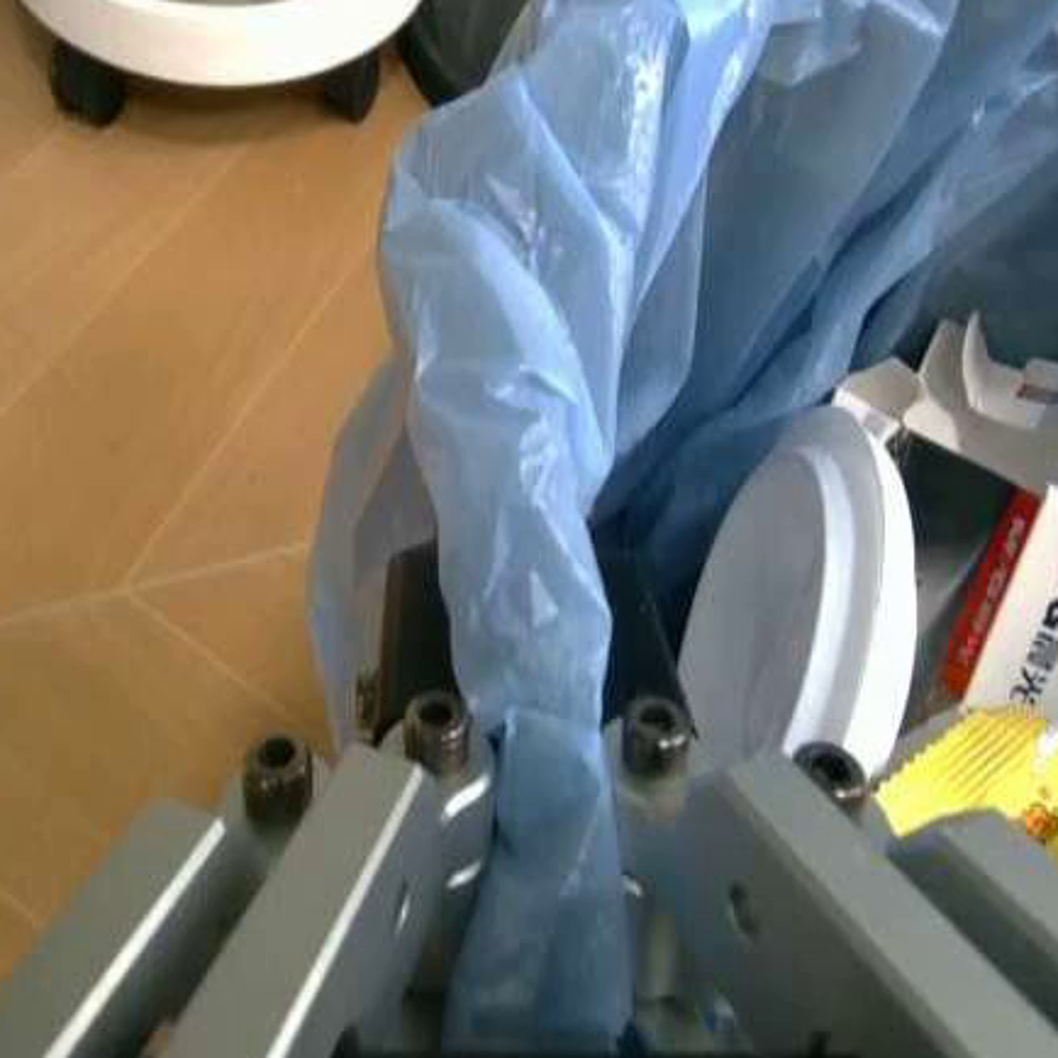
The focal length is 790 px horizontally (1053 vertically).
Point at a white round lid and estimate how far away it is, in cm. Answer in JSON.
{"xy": [800, 632], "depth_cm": 14.4}
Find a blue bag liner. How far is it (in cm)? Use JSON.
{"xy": [742, 159], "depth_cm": 15.8}
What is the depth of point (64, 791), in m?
0.444
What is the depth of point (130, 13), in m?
0.605
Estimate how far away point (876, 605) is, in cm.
13.6
